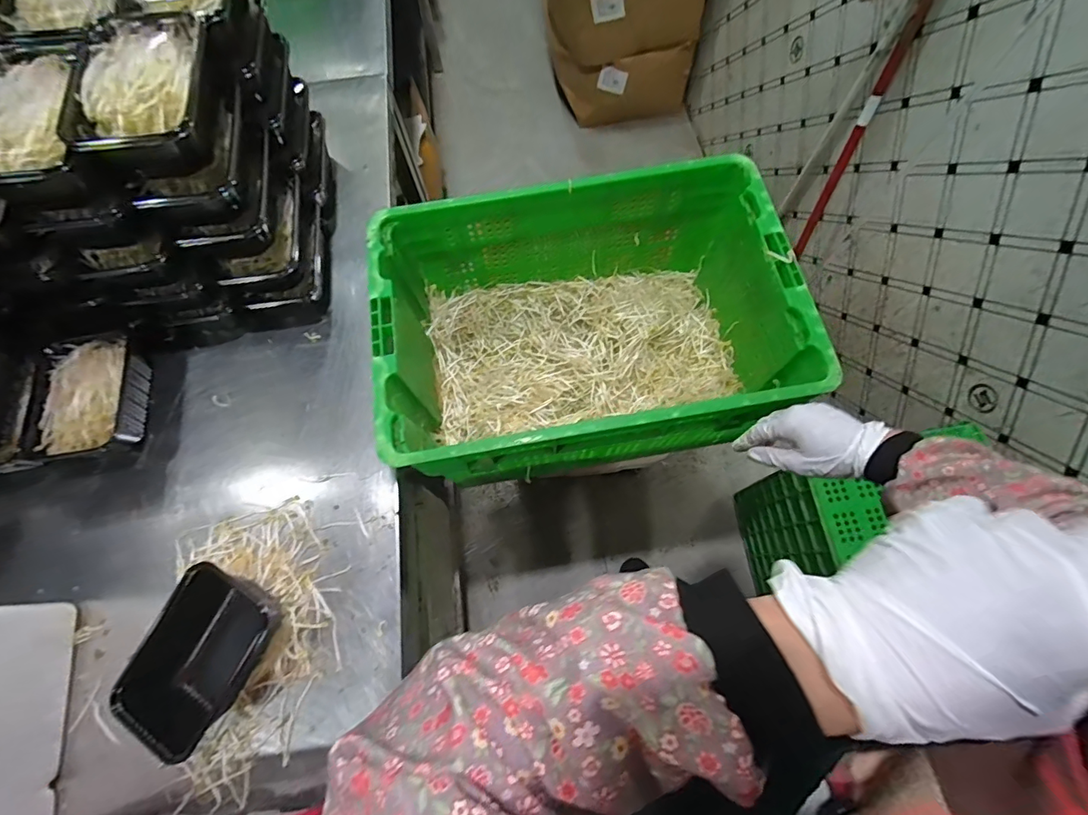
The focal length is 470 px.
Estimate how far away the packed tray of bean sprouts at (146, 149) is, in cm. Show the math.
Opposite edges: (70, 93), (225, 93)
Actual span ≈ 16.8 cm
Span in the image = 225 - 70 = 155 px
Distance = focal length · actual span / span in the image = 470 · 16.8 / 155 = 50.9 cm
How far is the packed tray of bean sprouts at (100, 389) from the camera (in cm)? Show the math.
Opposite edges: (94, 339), (94, 450)
Actual span ≈ 16.2 cm
Span in the image = 450 - 339 = 111 px
Distance = focal length · actual span / span in the image = 470 · 16.2 / 111 = 68.6 cm
